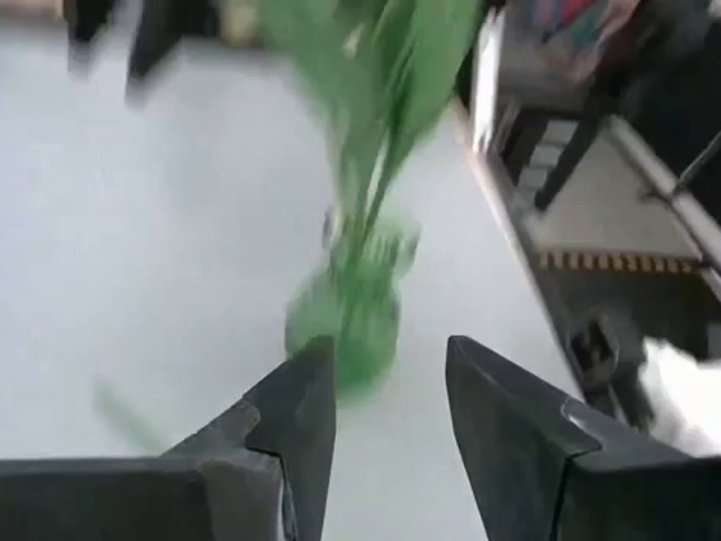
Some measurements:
Depth to the spot at pixel (38, 144), please.
Looks like 44 cm.
I want to know how far the spot at pixel (86, 242) is from the camera.
Depth: 38 cm.
Distance from the spot at pixel (310, 299) to the spot at pixel (24, 342)?
About 20 cm apart.
Let me know the depth of the spot at pixel (310, 299).
29 cm from the camera.
Estimate the true distance between the spot at pixel (86, 242) and the spot at pixel (661, 177).
Close to 250 cm.
depth from camera for the spot at pixel (24, 342)
Somewhere near 32 cm.
I'd like the distance from the camera to the spot at pixel (86, 241).
The camera is 38 cm from the spot at pixel (86, 241).
Give me the range from the camera to the spot at pixel (173, 145).
I'd estimate 48 cm.
